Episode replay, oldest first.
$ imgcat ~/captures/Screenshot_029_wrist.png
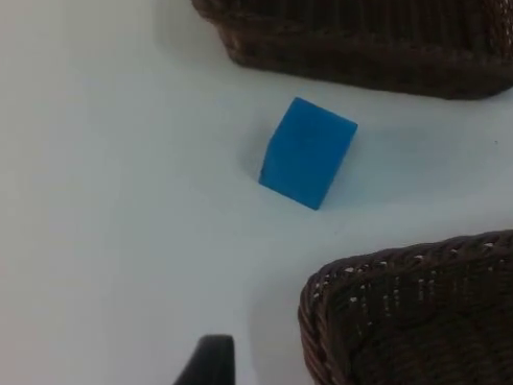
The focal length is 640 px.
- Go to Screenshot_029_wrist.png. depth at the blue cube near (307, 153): 42.7 cm
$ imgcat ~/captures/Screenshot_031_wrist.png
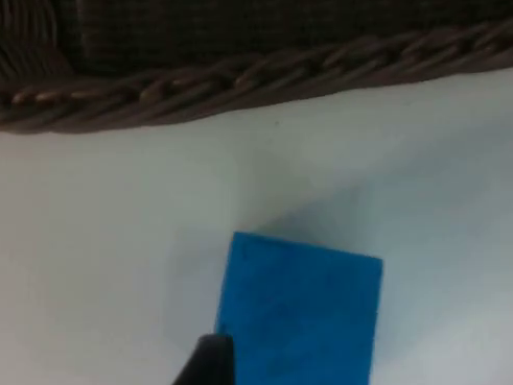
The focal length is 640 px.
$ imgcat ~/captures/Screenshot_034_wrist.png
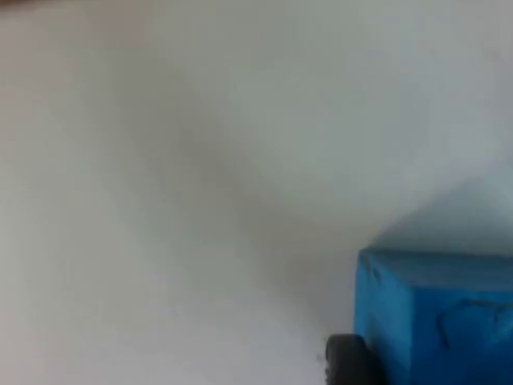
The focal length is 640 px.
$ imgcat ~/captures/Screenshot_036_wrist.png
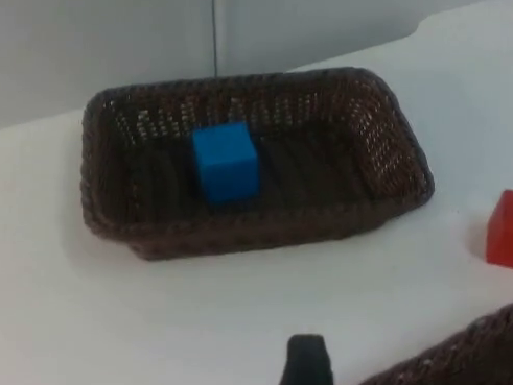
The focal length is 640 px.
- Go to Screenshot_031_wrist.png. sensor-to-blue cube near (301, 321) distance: 19.8 cm
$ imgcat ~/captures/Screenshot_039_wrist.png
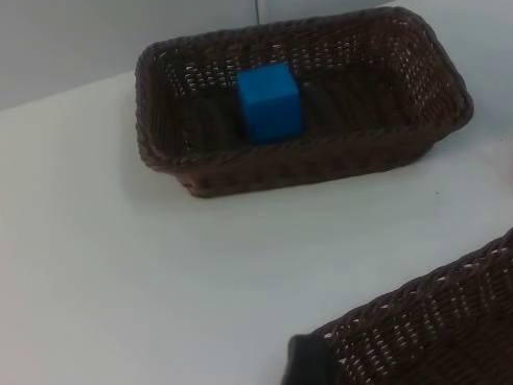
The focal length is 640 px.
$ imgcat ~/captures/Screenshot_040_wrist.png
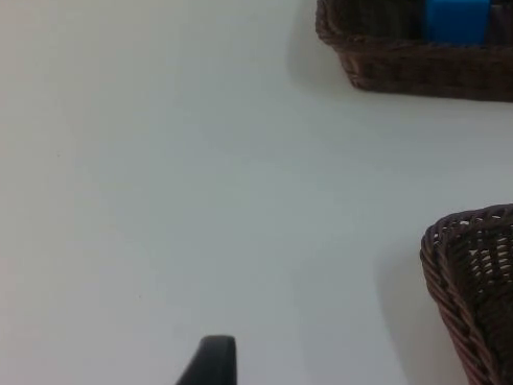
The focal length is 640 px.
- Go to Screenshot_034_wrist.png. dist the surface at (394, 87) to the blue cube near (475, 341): 6.3 cm
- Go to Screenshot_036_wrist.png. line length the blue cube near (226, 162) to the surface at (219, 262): 8.9 cm
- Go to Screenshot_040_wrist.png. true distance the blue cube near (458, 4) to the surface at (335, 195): 21.1 cm
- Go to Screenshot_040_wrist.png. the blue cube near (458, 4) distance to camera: 57.6 cm
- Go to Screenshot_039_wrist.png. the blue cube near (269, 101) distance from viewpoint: 58.5 cm
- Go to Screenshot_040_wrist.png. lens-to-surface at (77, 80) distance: 63.8 cm
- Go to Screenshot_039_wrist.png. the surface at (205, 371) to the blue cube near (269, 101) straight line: 24.8 cm
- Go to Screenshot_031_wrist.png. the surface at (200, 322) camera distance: 24.3 cm
